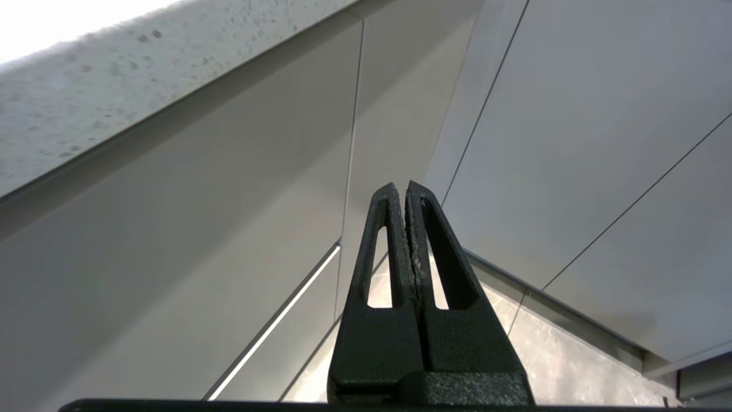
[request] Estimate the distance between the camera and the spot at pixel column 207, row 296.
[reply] around 31.2cm
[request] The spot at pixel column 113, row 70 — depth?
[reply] around 13.4cm
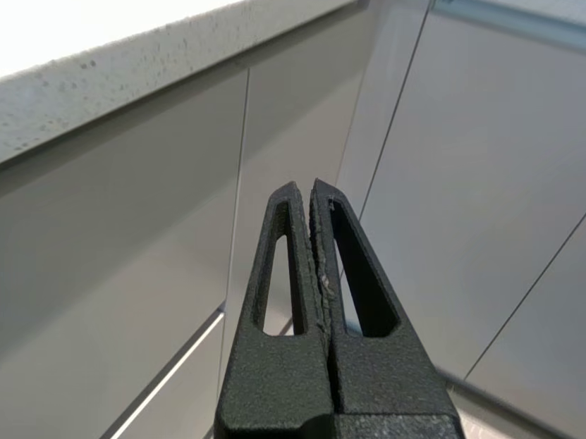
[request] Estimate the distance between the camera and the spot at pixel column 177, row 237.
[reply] around 42.0cm
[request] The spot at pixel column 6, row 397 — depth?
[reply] around 30.3cm
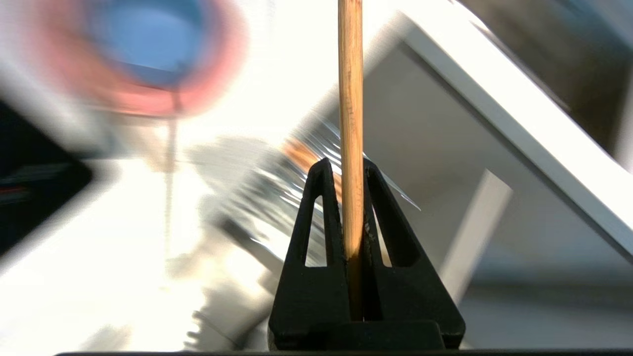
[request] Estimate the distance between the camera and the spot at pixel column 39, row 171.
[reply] around 30.4cm
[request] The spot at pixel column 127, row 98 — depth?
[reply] around 33.8cm
